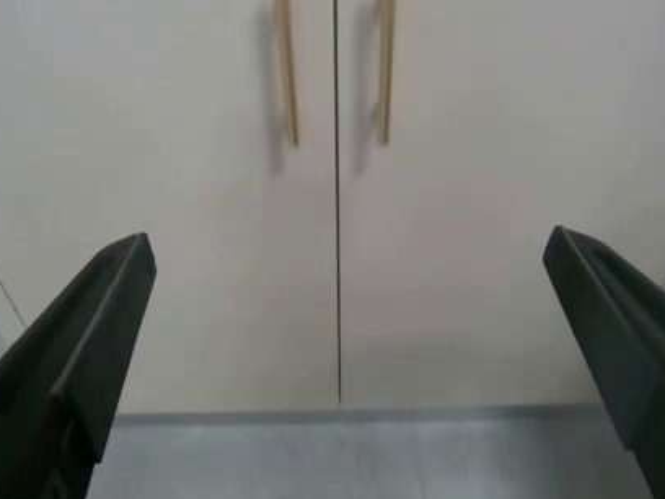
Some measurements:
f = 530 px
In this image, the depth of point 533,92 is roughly 17.5 inches.
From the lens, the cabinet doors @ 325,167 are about 18.9 inches away.
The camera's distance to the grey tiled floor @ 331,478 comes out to 29.3 inches.
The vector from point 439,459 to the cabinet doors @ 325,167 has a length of 19.9 inches.
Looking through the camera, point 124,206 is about 19.5 inches away.
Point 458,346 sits 25.3 inches from the camera.
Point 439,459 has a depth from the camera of 30.3 inches.
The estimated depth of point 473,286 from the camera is 22.8 inches.
